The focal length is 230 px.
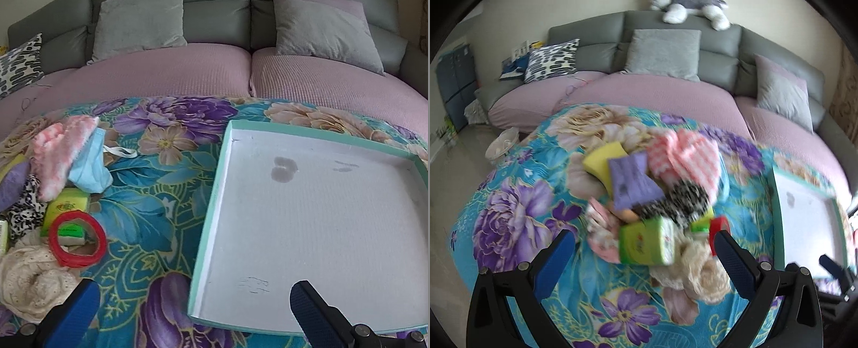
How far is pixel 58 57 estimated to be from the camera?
903mm

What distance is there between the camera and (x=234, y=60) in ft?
2.102

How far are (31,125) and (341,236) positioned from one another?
0.633 metres

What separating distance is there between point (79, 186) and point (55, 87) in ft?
2.271

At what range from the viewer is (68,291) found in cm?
14.0

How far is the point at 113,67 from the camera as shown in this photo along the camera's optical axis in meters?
0.635

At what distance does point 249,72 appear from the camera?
2.097 feet

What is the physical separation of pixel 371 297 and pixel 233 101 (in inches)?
13.88

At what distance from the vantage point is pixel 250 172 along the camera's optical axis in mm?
258

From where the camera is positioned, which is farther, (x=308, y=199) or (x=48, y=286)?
(x=308, y=199)

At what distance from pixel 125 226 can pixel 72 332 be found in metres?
0.157

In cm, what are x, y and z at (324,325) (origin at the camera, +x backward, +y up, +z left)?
(-6.7, -5.5, -4.5)

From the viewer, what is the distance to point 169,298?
16.3cm

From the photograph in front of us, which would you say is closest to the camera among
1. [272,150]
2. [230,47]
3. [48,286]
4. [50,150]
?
[48,286]

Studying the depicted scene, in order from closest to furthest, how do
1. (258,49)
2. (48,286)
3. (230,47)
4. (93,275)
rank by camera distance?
(48,286) < (93,275) < (230,47) < (258,49)

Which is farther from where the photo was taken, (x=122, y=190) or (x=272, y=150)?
(x=272, y=150)

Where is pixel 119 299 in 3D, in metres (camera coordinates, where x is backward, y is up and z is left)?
(-0.160, -0.104, 0.080)

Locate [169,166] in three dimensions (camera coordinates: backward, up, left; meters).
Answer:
(-0.274, 0.010, 0.054)

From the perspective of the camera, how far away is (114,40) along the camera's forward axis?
0.723 meters

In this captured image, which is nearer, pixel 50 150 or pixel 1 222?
pixel 1 222

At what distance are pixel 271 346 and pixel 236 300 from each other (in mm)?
48

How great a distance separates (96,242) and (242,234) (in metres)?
0.145

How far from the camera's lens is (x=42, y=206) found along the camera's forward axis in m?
0.179
